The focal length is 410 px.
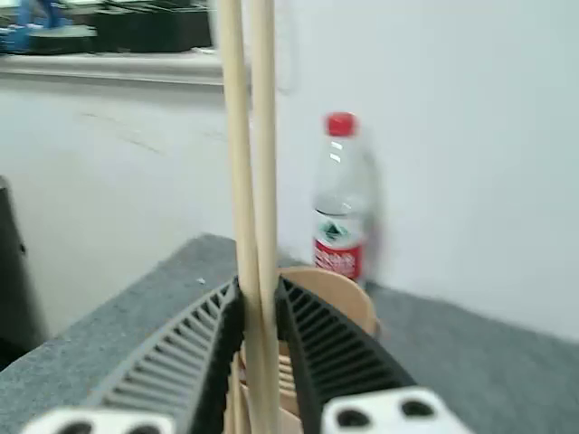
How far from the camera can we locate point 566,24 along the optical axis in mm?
354

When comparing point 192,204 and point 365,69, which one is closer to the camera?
point 365,69

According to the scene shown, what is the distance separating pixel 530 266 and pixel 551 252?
0.025 meters

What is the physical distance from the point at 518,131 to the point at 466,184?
72 millimetres

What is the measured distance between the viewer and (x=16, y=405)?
40.8 centimetres

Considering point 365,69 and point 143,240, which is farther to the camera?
point 143,240

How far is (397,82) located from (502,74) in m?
0.100

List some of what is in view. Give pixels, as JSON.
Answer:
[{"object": "stacked paper cups", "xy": [329, 295]}]

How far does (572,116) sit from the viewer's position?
0.377 metres

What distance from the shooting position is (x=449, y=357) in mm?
422

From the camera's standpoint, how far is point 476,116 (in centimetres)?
41.8

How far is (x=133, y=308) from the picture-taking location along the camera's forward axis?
0.534m

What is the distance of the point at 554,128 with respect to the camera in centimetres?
38.8

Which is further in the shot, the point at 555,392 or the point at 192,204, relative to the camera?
the point at 192,204

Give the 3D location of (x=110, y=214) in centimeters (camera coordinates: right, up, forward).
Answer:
(-32.3, -0.4, 78.9)

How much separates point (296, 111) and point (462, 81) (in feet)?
0.633

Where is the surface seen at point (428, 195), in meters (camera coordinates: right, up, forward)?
(0.169, 0.020, 0.470)

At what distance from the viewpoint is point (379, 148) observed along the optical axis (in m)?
0.479
